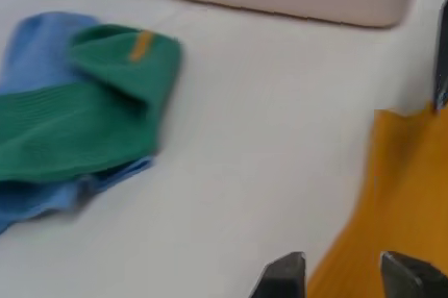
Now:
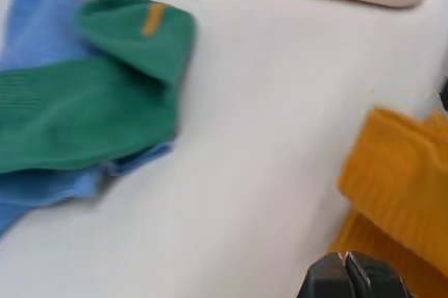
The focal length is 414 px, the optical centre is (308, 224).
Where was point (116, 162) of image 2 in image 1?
[96, 176]
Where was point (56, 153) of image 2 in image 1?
[36, 167]
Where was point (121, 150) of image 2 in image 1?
[100, 165]
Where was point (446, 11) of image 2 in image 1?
[427, 29]
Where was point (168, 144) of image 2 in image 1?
[150, 159]
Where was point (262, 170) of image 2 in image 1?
[237, 181]
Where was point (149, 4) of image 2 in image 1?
[138, 33]
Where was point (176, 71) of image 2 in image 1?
[159, 92]
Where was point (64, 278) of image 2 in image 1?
[38, 287]
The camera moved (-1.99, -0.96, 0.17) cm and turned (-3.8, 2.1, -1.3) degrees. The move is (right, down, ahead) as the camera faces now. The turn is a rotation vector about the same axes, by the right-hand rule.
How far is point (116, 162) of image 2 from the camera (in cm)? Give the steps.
In image 1: (96, 176)
Lens distortion: small
Corrected for the turn = (96, 176) rotated by (3.8, -2.1, 1.3) degrees = (76, 142)
Parallax in x = 76 - 116 = -40 px
Pixels from centre = 76 - 308 = -232 px
Depth = (focal length * move right - pixels from centre * move ahead) / parallax = (414 * (-1.99) - (-232) * 0.17) / (-40) = (-823.86 - (-39.44)) / (-40) = -784.42 / (-40) = 19.6 cm
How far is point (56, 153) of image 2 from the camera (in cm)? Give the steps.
In image 1: (36, 167)
Lens distortion: small
Corrected for the turn = (36, 167) rotated by (3.8, -2.1, 1.3) degrees = (12, 130)
Parallax in x = 12 - 56 = -44 px
Pixels from centre = 12 - 308 = -296 px
Depth = (focal length * move right - pixels from centre * move ahead) / parallax = (414 * (-1.99) - (-296) * 0.17) / (-44) = (-823.86 - (-50.32)) / (-44) = -773.54 / (-44) = 17.6 cm
